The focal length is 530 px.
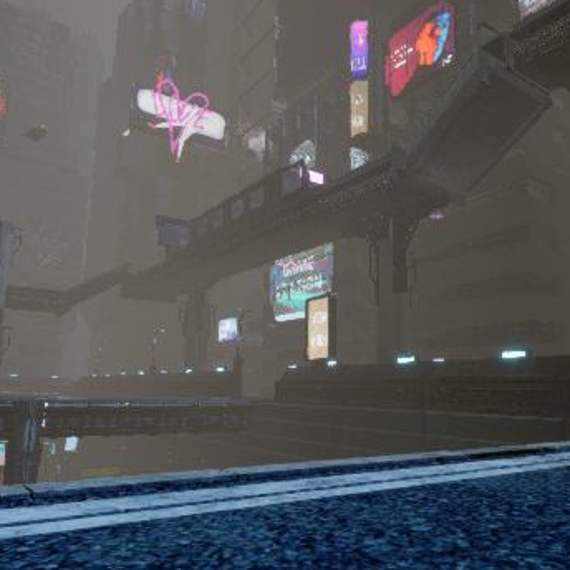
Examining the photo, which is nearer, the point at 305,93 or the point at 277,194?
the point at 277,194

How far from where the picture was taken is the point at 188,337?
50232 mm

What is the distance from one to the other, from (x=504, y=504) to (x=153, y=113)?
7498cm

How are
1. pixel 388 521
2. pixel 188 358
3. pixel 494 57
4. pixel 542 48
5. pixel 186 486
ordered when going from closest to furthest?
pixel 388 521 → pixel 186 486 → pixel 542 48 → pixel 494 57 → pixel 188 358

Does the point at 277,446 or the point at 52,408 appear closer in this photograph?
the point at 52,408

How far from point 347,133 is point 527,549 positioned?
51.8 metres

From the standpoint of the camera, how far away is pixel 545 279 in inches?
1288

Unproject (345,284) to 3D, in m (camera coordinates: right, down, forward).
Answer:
(5.32, -0.06, 46.19)

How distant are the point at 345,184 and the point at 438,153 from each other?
18.0ft

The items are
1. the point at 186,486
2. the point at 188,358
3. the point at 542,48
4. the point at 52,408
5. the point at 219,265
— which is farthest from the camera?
the point at 188,358

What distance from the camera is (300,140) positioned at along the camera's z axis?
54987mm

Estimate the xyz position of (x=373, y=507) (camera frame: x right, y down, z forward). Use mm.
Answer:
(449, 1125, 2643)

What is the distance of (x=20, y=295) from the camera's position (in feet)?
162

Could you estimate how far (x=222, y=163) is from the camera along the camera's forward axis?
7739cm

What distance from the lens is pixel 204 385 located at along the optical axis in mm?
40587

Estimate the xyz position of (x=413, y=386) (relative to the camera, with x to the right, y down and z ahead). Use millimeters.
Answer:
(5732, 4538, 23355)

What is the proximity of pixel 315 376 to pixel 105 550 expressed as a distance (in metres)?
28.0

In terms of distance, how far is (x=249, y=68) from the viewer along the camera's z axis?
7526 cm

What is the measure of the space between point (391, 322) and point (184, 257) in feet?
75.9

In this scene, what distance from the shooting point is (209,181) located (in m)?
80.4

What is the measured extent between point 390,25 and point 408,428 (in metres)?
33.9

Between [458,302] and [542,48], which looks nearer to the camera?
[542,48]

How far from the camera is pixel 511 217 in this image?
31947 millimetres
